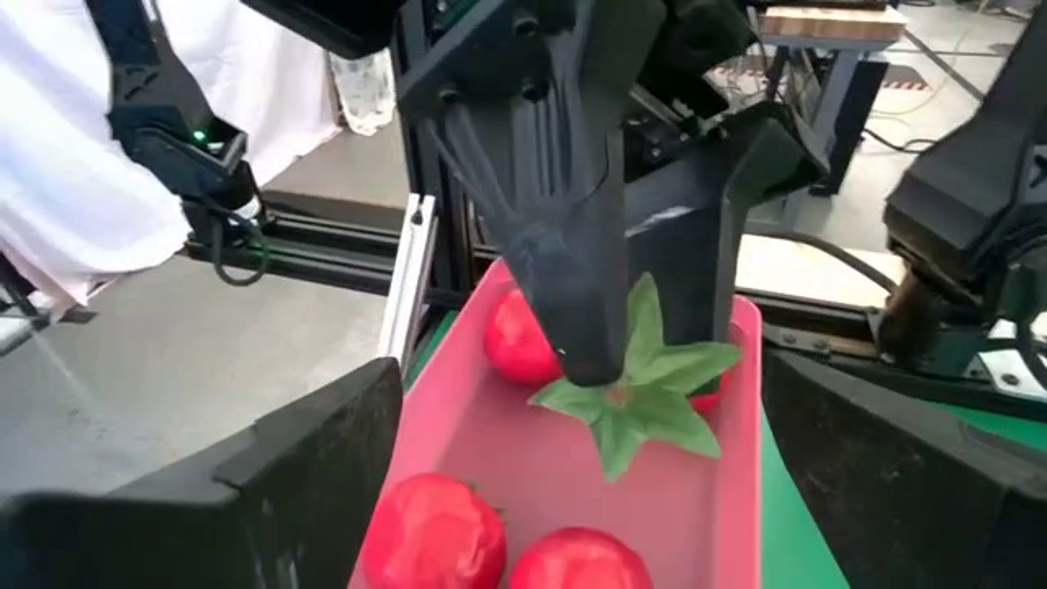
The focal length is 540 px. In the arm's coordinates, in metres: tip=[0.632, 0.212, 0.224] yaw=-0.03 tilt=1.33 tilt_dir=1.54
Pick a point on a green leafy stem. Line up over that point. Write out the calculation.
Green leafy stem: pixel (643, 393)
Spot straight below the gripper: (571, 415)
Gap right in the picture ≈ 0.016 m
Gap up in the picture ≈ 0.002 m
Picture right, in the arm's axes = (cos(yaw), sin(yaw)) = (cos(-0.03), sin(-0.03)) = (1.000, -0.030)
Picture up, in the arm's axes = (-sin(yaw), cos(yaw)) = (0.030, 1.000)
Move = gap right × picture right + gap up × picture up = 0.016 × (1.000, -0.030) + 0.002 × (0.030, 1.000) = (0.016, 0.002) m
New position = tip + move = (0.632, 0.212) + (0.016, 0.002) = (0.648, 0.214) m
Length of the move = √(0.016² + 0.002²) = 0.016 m
Lined up before moving (within 0.02 m)? 0.016 < 0.02, so yes
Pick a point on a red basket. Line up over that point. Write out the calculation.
Red basket: pixel (540, 450)
Spot straight below the gripper: (571, 415)
Gap right in the picture ≈ -0.001 m
Gap up in the picture ≈ 0.152 m (measured in the arm's xy plane; from this camera angle, the point appears below the landing spot)
Picture right, in the arm's axes = (cos(yaw), sin(yaw)) = (cos(-0.03), sin(-0.03)) = (1.000, -0.030)
Picture up, in the arm's axes = (-sin(yaw), cos(yaw)) = (0.030, 1.000)
Move = gap right × picture right + gap up × picture up = -0.001 × (1.000, -0.030) + 0.152 × (0.030, 1.000) = (0.004, 0.152) m
New position = tip + move = (0.632, 0.212) + (0.004, 0.152) = (0.636, 0.364) m
Length of the move = √(0.004² + 0.152²) = 0.152 m
Lined up before moving (within 0.02 m)? 0.152 ≥ 0.02, so no
